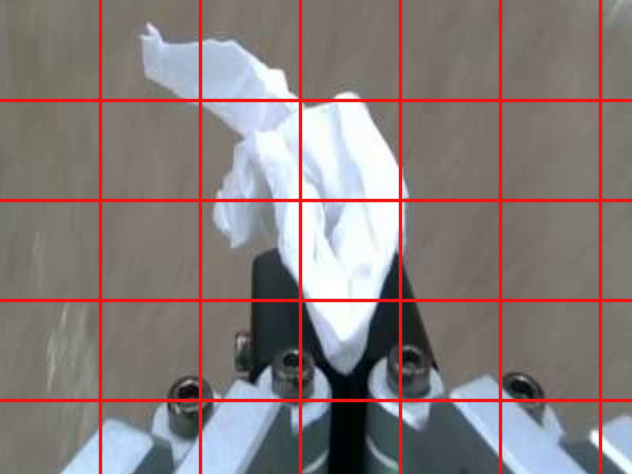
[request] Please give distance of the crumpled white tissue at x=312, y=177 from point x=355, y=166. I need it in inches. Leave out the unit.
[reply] 0.4
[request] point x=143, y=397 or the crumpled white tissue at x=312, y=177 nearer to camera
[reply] crumpled white tissue at x=312, y=177
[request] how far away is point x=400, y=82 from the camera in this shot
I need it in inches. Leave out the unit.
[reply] 17.0
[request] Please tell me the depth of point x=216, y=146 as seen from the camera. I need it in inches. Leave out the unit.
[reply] 17.4
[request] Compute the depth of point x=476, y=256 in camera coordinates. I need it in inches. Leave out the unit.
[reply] 14.1
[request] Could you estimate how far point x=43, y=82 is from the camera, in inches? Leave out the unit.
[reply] 20.5
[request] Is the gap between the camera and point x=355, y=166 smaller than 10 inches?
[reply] Yes
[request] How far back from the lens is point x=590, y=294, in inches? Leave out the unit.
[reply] 13.1
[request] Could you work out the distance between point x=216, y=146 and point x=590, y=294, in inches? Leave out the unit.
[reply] 11.5
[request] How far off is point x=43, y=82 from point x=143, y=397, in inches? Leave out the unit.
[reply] 12.4
